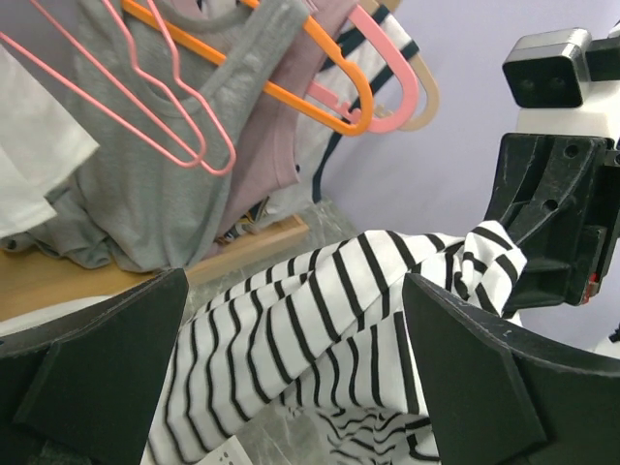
For someone standing in front of the camera and facing it, is the white cloth at (44, 142) to their right or left?
right
Would the centre of the photo get closer to the grey cloth at (147, 212) if the grey cloth at (147, 212) were nudged slightly rightward?
yes
If you guide a person sharing the camera's view toward the white cloth at (44, 142) by clock directions, with 12 straight ahead, is it closer to 9 o'clock or 3 o'clock?
9 o'clock
